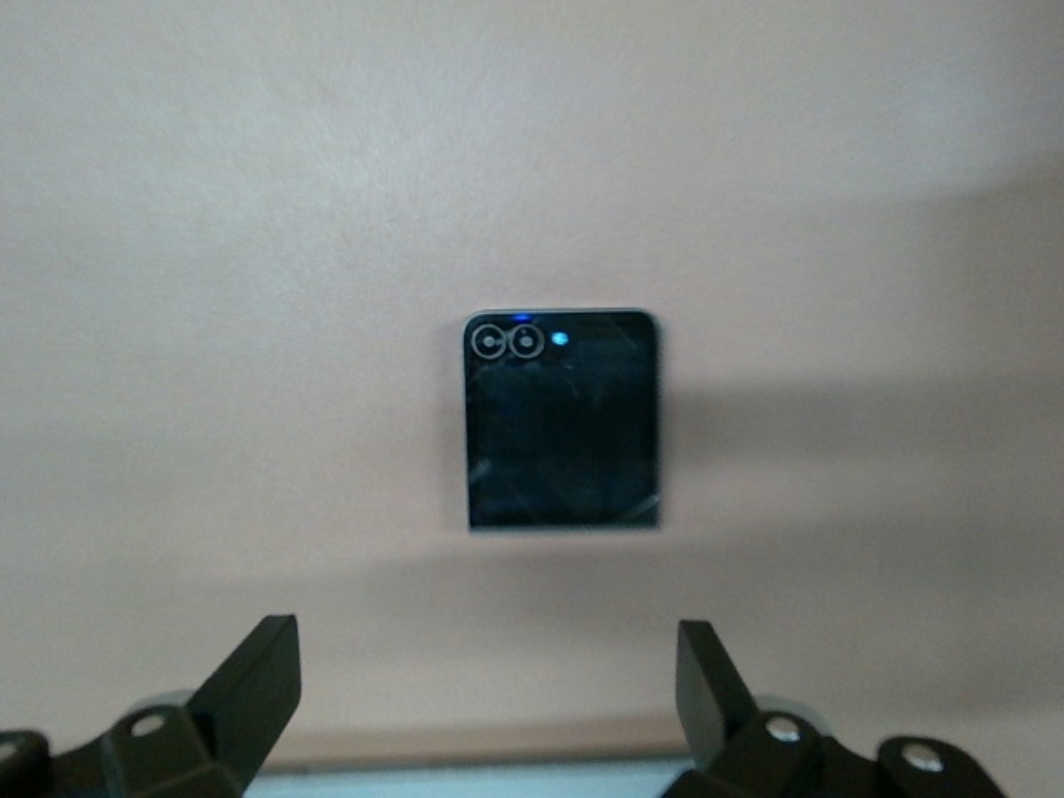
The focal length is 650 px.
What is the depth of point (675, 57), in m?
0.23
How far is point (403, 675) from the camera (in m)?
0.26
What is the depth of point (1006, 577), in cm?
25.3
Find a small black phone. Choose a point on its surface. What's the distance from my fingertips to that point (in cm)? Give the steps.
Where the fingertips would meet: at (493, 635), depth ≈ 16.4 cm
Small black phone: at (559, 381), depth ≈ 23.1 cm
Ahead = object depth - fingertip depth = 23.1 - 16.4 = 6.7 cm
Right of the fingertips ≈ 1.9 cm
Down from the fingertips ≈ -6.7 cm
Distance = sqrt(ahead^2 + right^2 + down^2) = sqrt(6.7^2 + 1.9^2 + (-6.7)^2) = 9.7 cm
